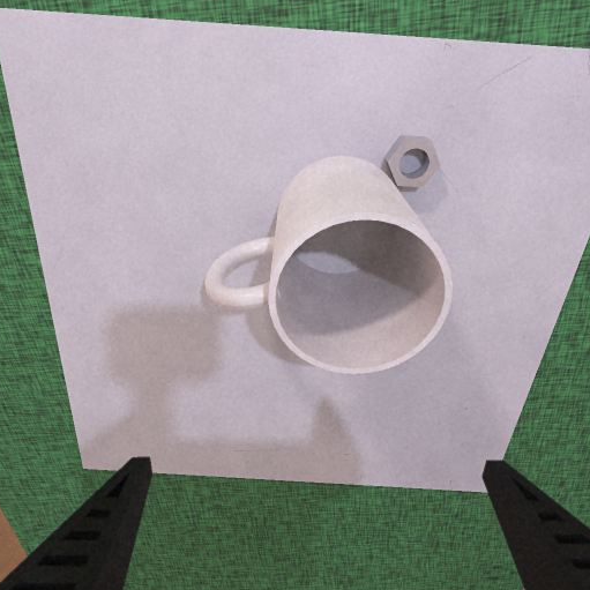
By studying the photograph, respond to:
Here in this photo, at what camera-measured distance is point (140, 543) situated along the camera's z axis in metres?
0.443

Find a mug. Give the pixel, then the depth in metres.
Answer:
[345,270], 0.302 metres

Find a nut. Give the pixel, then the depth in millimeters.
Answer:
(425,166), 267 millimeters

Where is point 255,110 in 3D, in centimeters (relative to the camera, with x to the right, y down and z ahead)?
(-2.2, -10.3, 26.0)

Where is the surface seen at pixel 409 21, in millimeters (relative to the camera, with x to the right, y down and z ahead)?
(59, -141, 242)

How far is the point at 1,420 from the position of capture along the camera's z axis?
0.371 meters

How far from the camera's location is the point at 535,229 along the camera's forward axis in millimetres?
293

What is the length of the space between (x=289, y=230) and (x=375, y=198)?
3.9cm

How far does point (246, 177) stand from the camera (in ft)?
0.912

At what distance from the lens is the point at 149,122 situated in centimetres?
26.4

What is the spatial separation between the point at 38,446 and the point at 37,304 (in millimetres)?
140

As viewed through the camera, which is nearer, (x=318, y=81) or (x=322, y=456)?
(x=318, y=81)

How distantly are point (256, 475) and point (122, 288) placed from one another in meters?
0.198

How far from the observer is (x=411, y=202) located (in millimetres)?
285

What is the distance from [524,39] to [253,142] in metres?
0.153

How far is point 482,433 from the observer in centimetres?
37.3

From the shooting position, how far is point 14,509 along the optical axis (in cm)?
42.2
